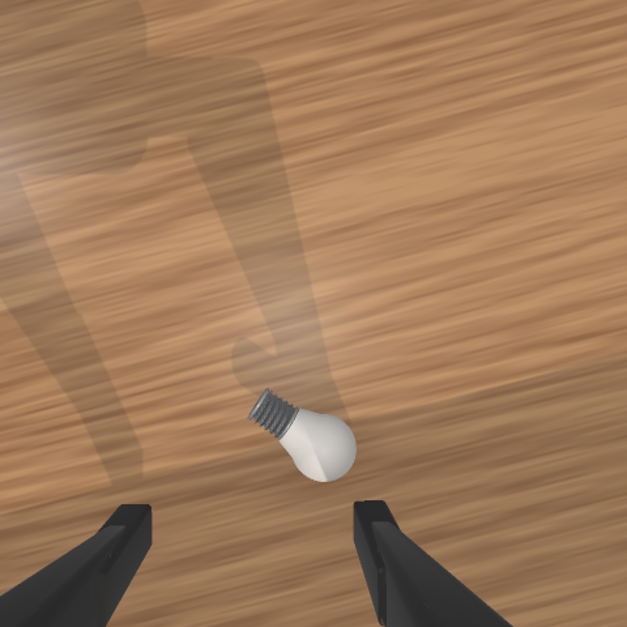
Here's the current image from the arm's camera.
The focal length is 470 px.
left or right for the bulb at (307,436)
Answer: right
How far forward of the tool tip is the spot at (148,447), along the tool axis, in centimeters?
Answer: 1.2 centimeters
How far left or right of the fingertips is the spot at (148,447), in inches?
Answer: left 1.4 inches
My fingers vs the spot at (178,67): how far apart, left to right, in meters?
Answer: left 0.026 meters
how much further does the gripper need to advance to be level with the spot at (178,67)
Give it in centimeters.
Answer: 1.2 centimeters
